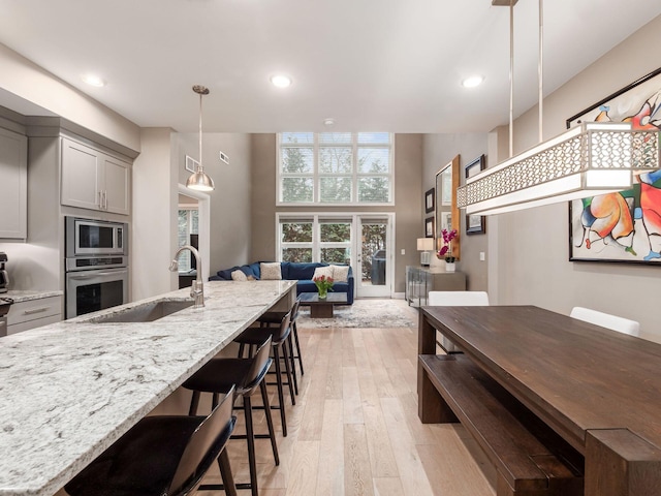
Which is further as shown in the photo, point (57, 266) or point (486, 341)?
point (57, 266)

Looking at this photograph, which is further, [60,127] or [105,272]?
[105,272]

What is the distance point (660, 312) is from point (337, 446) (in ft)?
6.77

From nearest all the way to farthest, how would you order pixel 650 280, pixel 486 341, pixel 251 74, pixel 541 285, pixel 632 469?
1. pixel 632 469
2. pixel 486 341
3. pixel 650 280
4. pixel 251 74
5. pixel 541 285

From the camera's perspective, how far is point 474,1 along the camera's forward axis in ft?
5.63

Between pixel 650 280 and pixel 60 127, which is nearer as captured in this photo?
pixel 650 280

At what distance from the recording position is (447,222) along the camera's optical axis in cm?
554

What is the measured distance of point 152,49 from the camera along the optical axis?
213 cm

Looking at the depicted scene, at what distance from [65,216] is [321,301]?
3.52 meters

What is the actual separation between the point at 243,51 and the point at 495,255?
10.5 feet

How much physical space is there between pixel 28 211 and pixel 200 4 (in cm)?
224

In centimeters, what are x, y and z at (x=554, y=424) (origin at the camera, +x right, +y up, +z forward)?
(67, -53, 93)

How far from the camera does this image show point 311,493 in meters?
1.55

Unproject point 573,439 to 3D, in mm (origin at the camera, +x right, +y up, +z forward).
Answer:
(668, -526, 856)

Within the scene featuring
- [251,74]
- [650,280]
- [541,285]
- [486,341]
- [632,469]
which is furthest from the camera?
[541,285]

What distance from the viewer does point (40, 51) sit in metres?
2.15

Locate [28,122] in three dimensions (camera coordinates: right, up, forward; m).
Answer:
(-2.47, 1.03, 2.55)

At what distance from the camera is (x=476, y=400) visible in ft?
5.38

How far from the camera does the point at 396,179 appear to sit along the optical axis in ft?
24.9

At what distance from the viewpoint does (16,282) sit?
2609 mm

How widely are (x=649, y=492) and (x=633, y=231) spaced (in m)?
1.84

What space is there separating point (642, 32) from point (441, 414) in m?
2.74

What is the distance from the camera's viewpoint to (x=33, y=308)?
232cm
